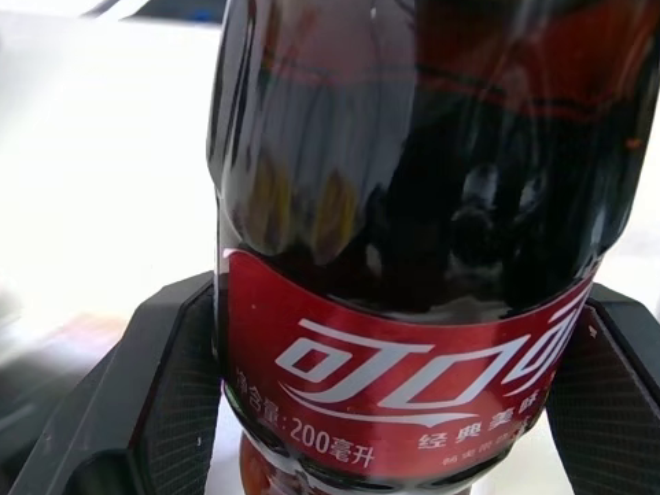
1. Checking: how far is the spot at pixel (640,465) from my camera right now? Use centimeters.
About 6.4 centimeters.
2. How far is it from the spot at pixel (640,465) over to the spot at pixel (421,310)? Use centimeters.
About 3.4 centimeters.
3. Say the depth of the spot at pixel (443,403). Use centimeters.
About 6.4 centimeters.
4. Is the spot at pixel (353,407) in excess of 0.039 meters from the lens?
Yep.
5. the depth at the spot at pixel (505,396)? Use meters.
About 0.067 meters.
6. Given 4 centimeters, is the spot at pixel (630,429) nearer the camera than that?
Nope.
